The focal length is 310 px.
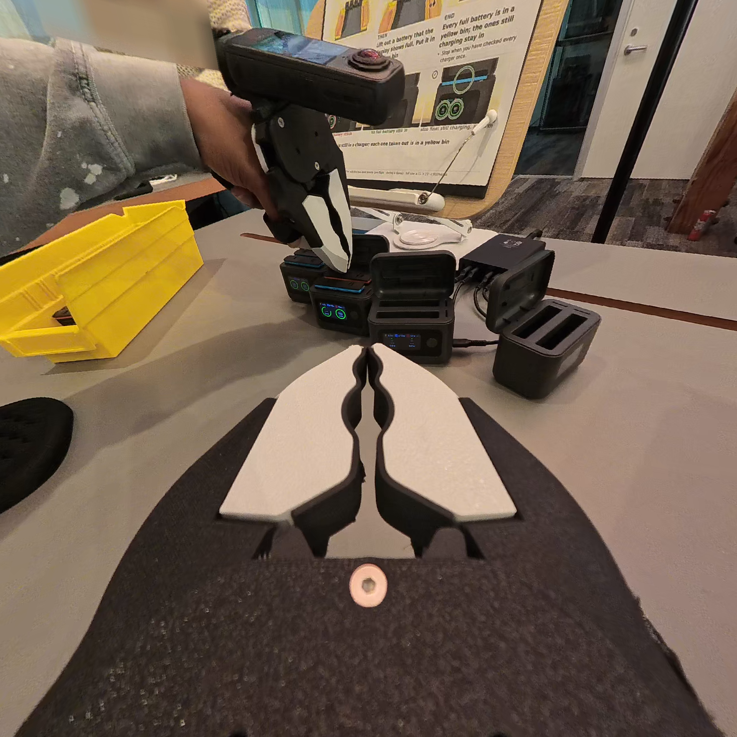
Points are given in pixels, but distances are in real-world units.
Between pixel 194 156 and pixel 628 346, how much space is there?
40.6 cm

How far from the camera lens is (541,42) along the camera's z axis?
0.264 metres

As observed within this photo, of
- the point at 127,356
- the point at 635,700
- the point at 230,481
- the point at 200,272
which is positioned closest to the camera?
the point at 635,700

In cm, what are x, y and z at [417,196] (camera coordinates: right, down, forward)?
(5.3, -18.9, 33.9)

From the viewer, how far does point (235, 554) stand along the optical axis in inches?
2.24

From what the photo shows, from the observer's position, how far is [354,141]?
399 millimetres

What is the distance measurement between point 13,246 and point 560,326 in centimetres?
40.7

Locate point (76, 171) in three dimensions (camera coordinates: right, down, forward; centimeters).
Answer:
(-19.8, -13.4, 21.0)

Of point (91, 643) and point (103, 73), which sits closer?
point (91, 643)

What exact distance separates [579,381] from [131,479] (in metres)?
0.366

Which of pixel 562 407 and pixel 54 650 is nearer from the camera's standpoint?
pixel 54 650

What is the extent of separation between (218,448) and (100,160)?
25.8cm

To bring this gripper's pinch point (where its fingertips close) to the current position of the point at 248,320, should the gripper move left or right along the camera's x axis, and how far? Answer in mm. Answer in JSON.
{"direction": "left", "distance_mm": 153}

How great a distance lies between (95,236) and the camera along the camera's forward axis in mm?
448

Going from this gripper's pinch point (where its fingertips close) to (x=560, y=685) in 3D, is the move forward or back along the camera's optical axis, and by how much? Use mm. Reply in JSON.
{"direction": "back", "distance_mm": 104}

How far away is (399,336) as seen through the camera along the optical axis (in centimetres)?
27.6

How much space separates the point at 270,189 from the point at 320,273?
128mm

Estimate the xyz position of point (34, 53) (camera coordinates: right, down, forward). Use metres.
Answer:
(-0.199, -0.188, 0.184)

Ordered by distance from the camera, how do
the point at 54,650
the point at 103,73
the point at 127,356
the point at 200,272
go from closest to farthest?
the point at 54,650
the point at 103,73
the point at 127,356
the point at 200,272

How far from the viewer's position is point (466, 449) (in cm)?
7.8

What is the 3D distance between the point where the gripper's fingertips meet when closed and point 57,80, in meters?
0.255

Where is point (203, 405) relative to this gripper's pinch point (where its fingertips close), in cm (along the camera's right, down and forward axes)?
(-15.4, 4.3, 14.5)

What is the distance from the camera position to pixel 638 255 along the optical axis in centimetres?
41.0

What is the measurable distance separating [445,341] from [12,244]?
326mm

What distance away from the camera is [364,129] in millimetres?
387

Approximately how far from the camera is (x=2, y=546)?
208mm

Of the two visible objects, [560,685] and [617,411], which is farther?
[617,411]
